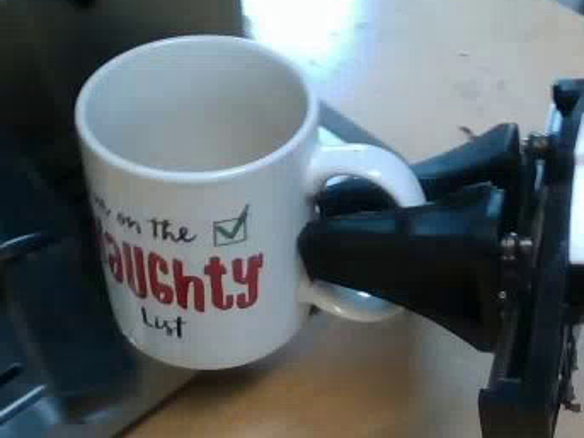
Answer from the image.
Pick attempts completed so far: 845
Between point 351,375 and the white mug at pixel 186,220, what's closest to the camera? the white mug at pixel 186,220
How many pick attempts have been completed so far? So far, 845 pick attempts have been completed.
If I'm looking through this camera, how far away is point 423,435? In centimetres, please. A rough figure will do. approximately 46 cm
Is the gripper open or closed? Closed around the mug's handle
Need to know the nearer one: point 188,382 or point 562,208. point 562,208
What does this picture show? Black gripper fingers are at the handle of a white mug with red and dark lettering, above a light brown wooden surface.
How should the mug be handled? Hold it firmly by the handle and keep it upright, since it could break if dropped.
